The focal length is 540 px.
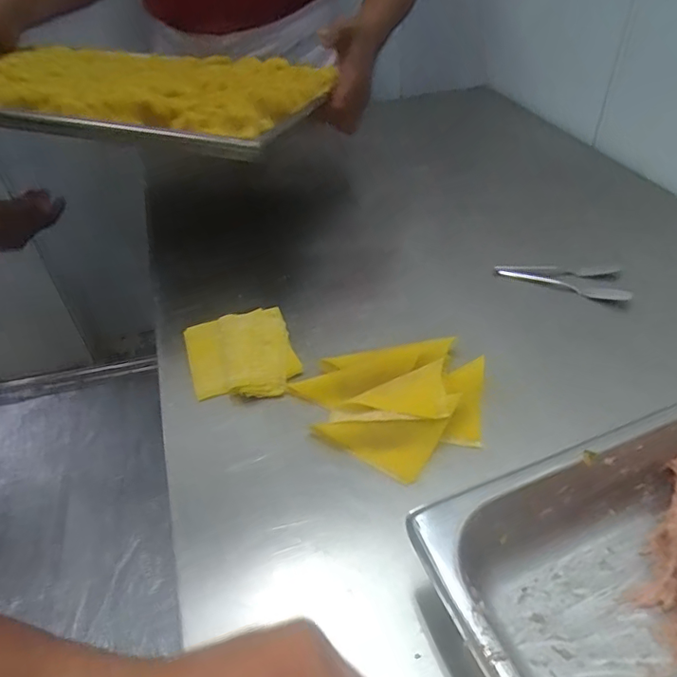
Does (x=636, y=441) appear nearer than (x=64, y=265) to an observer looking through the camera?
Yes

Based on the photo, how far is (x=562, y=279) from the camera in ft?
1.969

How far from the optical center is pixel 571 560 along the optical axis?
0.355 metres

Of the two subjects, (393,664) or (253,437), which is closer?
(393,664)

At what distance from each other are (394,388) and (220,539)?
18.0 cm

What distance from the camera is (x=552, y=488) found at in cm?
34.5

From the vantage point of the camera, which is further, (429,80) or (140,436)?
(429,80)

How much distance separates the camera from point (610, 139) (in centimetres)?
88.1

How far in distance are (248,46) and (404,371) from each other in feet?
2.278

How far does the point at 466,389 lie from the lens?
0.445 m

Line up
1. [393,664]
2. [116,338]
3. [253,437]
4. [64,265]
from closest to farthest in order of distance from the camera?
[393,664] → [253,437] → [64,265] → [116,338]

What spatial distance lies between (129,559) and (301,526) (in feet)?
1.350

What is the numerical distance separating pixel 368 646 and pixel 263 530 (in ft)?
0.347

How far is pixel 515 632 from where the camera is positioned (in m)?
0.323

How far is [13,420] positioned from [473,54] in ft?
4.098

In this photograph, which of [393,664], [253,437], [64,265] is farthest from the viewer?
[64,265]

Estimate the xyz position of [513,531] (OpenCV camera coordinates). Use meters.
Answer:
(0.112, 0.124, 0.344)

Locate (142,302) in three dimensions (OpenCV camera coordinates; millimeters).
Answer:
(-553, -100, 1516)

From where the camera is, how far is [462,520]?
31.7 cm

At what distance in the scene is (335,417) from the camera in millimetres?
444

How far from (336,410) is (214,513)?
124 millimetres

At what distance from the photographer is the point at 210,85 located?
0.657 m

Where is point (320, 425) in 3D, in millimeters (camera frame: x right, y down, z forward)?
(-14, 71, 441)
